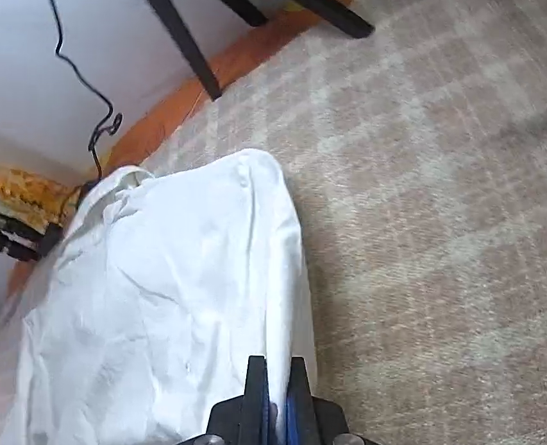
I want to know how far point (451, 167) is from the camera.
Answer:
6.3 inches
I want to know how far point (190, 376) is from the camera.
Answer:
7.8 inches
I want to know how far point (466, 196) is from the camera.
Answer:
5.9 inches
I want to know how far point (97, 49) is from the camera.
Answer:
12.8 inches
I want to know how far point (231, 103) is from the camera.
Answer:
11.5 inches
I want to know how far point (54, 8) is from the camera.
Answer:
11.0 inches
